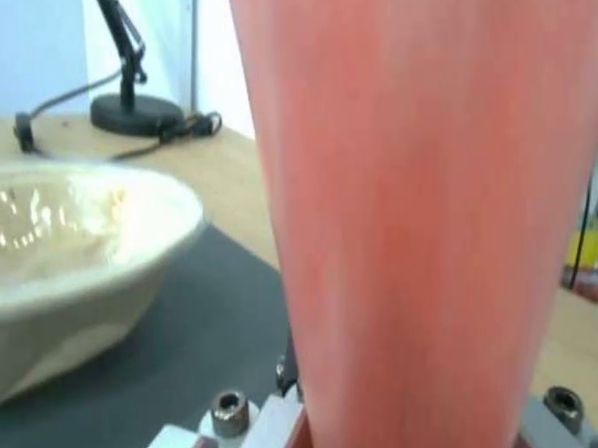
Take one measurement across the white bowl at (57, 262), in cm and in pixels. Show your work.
Physical span ≈ 12.5 cm
Opposite edges: (57, 163), (57, 373)
Apparent span = 373 − 163 = 210 px
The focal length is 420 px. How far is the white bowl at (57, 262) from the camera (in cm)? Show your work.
Depth = focal length × physical span ÷ apparent span = 420 × 12.5 ÷ 210 = 25.0 cm
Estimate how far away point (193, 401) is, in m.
0.232
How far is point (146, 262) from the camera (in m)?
0.232
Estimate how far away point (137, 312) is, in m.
0.255
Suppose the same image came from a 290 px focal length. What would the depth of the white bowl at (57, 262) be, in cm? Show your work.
Depth = focal length × physical span ÷ apparent span = 290 × 12.5 ÷ 210 = 17.3 cm
